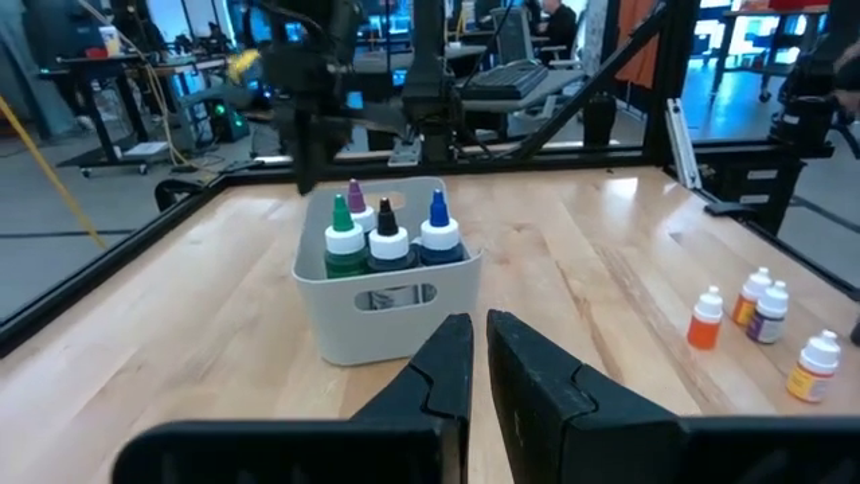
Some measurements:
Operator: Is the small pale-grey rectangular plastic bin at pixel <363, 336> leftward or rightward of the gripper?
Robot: Left.
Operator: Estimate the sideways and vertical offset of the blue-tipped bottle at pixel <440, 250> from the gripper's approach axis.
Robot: Left by 0.6 centimetres; down by 4.9 centimetres.
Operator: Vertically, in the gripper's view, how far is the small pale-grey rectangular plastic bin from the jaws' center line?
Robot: Down by 10.9 centimetres.
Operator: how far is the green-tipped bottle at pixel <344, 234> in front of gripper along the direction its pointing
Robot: 18.7 centimetres.
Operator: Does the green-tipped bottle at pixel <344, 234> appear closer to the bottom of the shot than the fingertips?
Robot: No.
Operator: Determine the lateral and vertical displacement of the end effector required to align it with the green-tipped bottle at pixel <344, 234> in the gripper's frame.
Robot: Left by 7.2 centimetres; down by 3.9 centimetres.
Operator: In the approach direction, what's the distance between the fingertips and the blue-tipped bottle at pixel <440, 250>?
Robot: 18.4 centimetres.
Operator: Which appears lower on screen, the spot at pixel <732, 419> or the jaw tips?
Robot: The spot at pixel <732, 419>.
